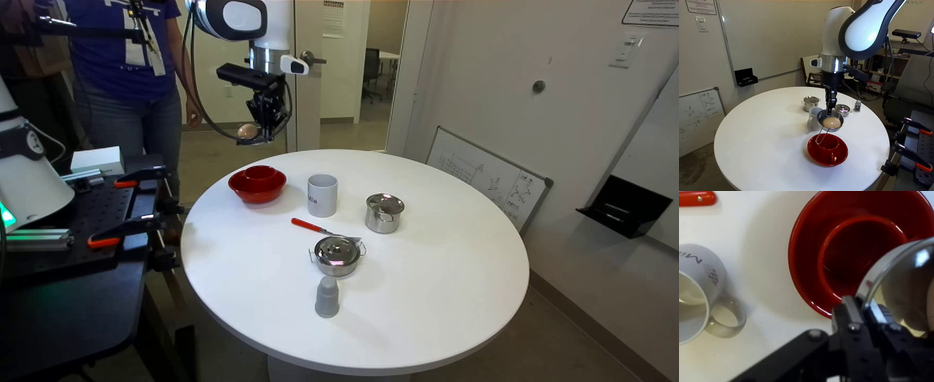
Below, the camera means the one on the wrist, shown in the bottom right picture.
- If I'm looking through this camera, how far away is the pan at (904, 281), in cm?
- about 18 centimeters
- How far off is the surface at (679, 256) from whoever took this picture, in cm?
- about 27 centimeters
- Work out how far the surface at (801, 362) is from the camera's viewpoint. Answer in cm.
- about 10 centimeters
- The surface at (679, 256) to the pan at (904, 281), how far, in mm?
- about 214 millimeters
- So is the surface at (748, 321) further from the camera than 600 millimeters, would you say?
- no
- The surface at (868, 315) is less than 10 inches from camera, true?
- yes
